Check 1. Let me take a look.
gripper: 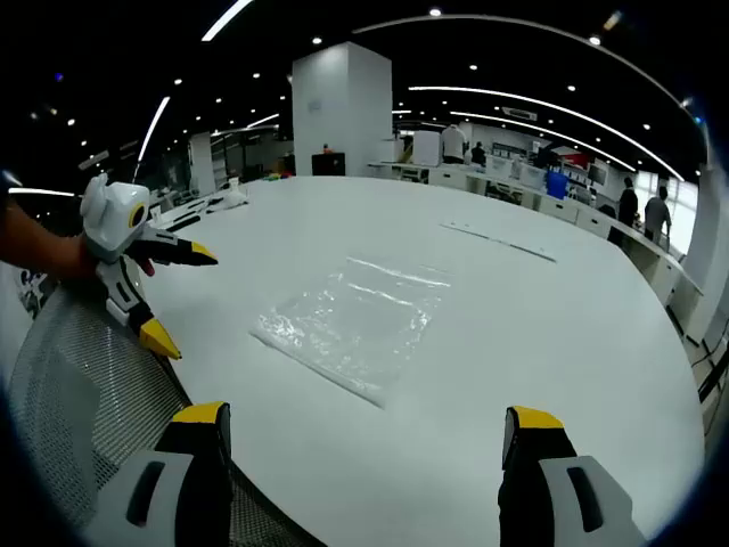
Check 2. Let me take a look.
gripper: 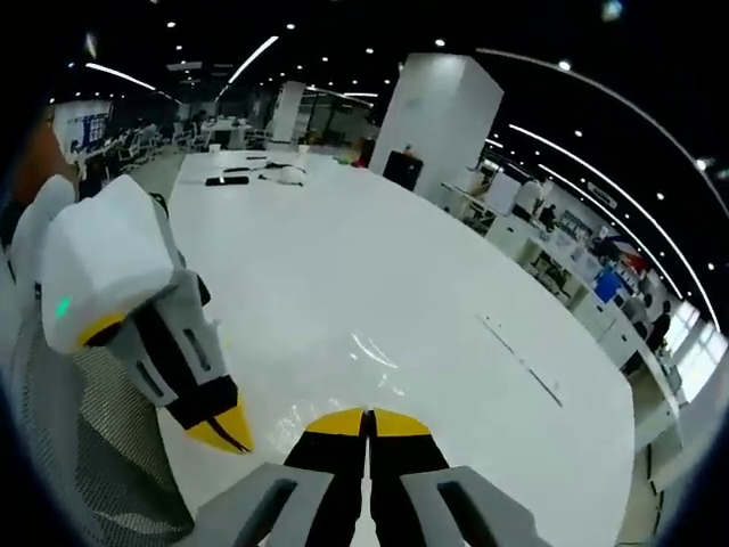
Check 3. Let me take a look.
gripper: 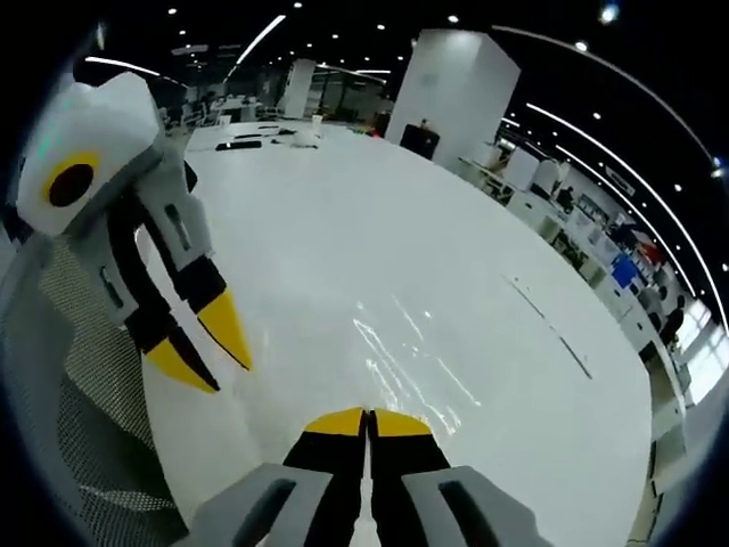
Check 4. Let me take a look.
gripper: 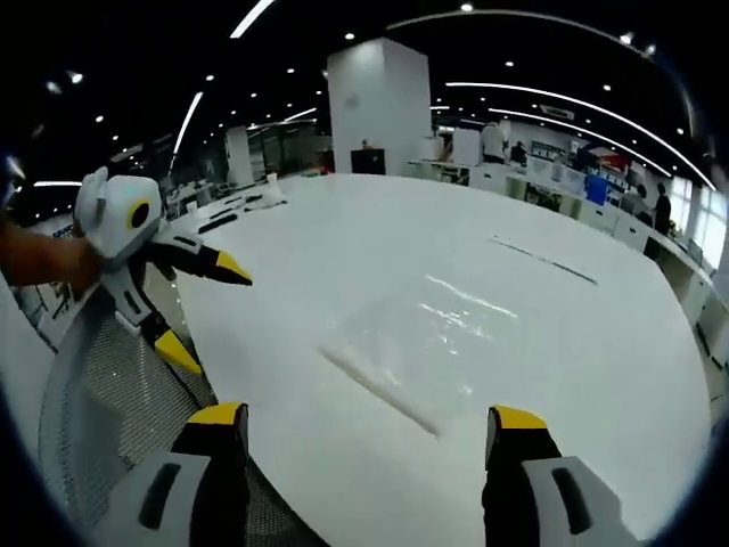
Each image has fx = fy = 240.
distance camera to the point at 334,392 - 21.8 cm
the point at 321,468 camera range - 15.4 cm
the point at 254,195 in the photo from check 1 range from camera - 93.4 cm
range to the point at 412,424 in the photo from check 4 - 18.5 cm
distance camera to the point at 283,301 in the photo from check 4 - 34.2 cm
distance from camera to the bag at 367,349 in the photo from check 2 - 33.5 cm
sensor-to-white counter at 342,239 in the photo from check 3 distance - 35.7 cm
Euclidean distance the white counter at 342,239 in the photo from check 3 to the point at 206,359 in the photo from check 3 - 25.2 cm
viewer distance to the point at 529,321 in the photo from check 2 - 54.7 cm
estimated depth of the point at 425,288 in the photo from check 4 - 34.9 cm
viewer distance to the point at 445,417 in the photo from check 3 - 19.9 cm
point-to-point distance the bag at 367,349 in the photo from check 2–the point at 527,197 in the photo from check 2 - 360.0 cm
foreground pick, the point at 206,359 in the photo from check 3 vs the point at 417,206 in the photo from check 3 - the point at 206,359 in the photo from check 3
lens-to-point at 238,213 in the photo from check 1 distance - 68.3 cm
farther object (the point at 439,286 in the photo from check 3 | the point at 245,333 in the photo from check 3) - the point at 439,286 in the photo from check 3
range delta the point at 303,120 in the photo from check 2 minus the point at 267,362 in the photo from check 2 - 391.1 cm
